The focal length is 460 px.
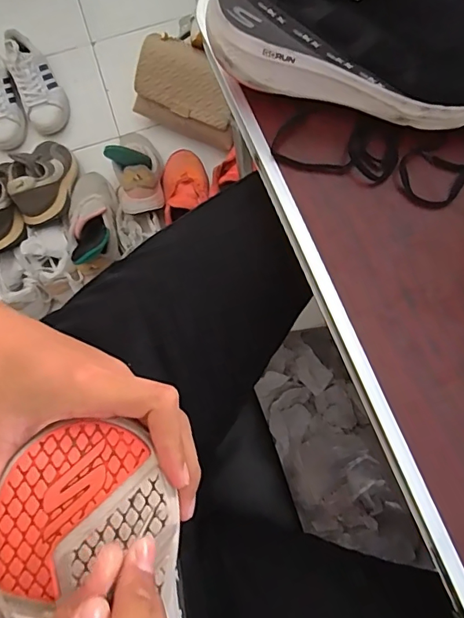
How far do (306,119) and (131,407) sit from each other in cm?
27.9

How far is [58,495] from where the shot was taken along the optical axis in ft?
0.804

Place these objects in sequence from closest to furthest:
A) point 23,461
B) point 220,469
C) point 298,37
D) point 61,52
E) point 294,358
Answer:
point 23,461
point 298,37
point 220,469
point 294,358
point 61,52

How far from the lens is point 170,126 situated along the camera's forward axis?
1052 millimetres

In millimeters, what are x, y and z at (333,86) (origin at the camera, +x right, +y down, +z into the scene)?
(83, -182, 361)

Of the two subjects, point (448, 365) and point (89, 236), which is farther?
point (89, 236)

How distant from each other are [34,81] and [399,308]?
1041mm

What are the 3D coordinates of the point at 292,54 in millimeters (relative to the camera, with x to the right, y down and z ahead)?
(47, -197, 342)

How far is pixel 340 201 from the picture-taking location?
1.235ft

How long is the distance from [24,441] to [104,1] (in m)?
1.399

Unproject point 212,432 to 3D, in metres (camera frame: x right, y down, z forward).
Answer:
(-0.019, 0.127, 0.492)

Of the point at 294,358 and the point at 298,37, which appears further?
the point at 294,358

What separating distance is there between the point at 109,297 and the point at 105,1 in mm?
1229

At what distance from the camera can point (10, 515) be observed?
241mm

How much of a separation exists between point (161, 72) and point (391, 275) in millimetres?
814

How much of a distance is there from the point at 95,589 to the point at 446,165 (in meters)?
0.382

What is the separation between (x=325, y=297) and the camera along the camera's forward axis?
1.241 ft

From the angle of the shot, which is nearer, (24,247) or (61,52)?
(24,247)

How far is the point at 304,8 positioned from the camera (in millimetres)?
315

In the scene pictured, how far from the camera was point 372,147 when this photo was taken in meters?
0.381

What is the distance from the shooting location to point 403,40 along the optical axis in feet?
1.103

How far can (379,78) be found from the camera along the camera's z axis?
0.345 m

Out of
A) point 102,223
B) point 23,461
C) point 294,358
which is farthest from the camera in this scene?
point 102,223
